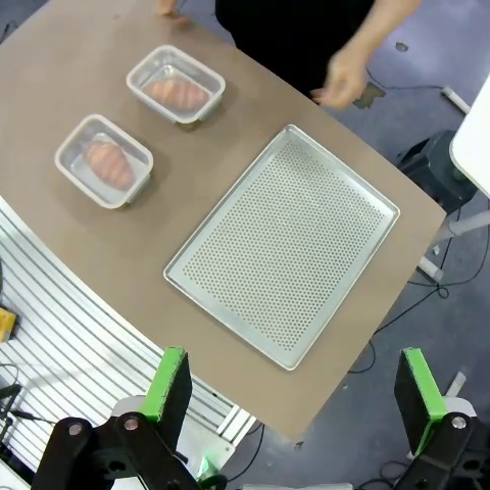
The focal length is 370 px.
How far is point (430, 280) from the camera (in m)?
1.734
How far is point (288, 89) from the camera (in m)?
0.762
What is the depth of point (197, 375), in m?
0.651
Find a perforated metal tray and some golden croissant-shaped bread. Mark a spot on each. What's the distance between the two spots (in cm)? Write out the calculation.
Perforated metal tray: at (279, 252), depth ≈ 71.1 cm
Golden croissant-shaped bread: at (106, 160), depth ≈ 66.4 cm
Difference in the image plane ≈ 39.5 cm
Depth difference = 71.1 - 66.4 = 4.7 cm
Total distance = √(difference in the image plane² + depth difference²) = √(39.5² + 4.7²) = 39.8 cm
